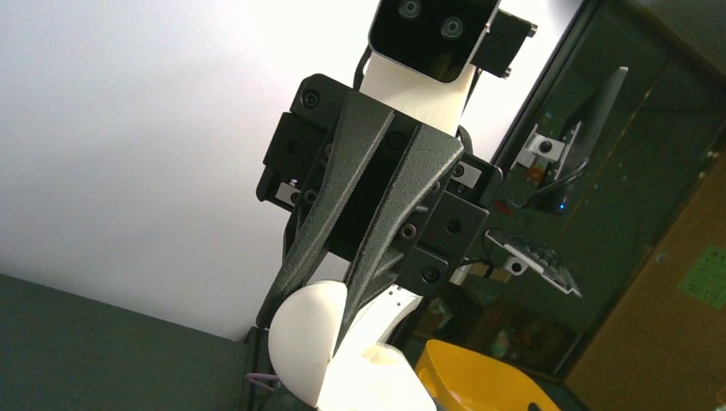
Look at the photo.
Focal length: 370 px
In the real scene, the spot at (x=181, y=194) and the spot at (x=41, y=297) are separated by 253 mm, point to point.
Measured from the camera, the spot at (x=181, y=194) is 609 mm away.
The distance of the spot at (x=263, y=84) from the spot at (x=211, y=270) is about 332 mm.
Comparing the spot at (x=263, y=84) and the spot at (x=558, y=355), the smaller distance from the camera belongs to the spot at (x=263, y=84).
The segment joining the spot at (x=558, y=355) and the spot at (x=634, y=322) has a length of 711 mm.
